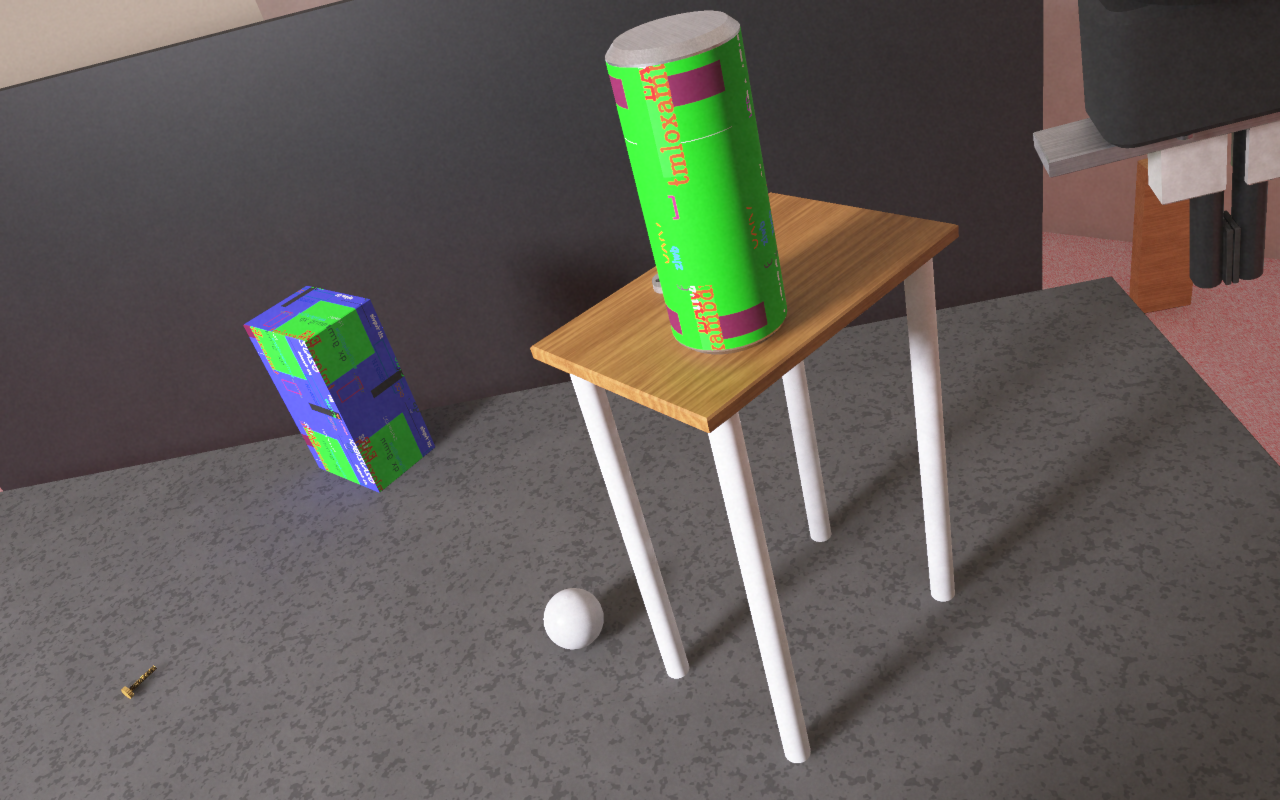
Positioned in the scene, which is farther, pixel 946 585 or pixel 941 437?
pixel 946 585

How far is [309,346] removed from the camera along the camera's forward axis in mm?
758

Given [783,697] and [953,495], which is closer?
[783,697]

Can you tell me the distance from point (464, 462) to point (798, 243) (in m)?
0.452

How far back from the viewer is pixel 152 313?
1.126m

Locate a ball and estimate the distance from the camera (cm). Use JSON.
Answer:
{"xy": [573, 618], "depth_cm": 61.4}

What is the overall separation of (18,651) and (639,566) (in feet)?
1.858

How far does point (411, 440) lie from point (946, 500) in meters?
0.489

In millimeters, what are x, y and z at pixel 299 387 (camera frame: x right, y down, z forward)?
(-291, -11, 813)

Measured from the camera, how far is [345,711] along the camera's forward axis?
640 millimetres

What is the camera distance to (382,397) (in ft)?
2.698

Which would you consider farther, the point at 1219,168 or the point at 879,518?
the point at 879,518

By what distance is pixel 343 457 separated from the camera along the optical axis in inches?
33.24

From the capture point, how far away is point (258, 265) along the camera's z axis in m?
1.090

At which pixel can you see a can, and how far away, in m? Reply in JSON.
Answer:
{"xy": [700, 178], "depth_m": 0.369}

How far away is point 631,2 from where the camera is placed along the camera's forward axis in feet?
3.045

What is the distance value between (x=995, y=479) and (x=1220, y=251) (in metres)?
0.380

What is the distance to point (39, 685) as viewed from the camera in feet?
2.409

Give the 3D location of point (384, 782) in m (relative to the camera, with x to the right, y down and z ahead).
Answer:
(-0.157, 0.235, 0.585)
